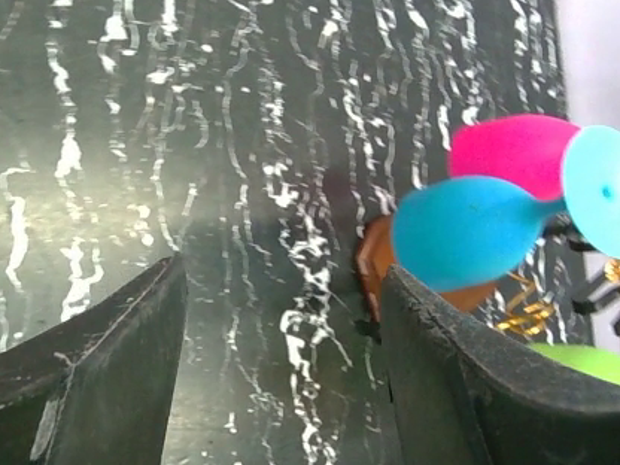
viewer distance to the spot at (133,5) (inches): 17.7
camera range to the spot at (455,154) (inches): 19.8
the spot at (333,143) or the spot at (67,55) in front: spot at (67,55)
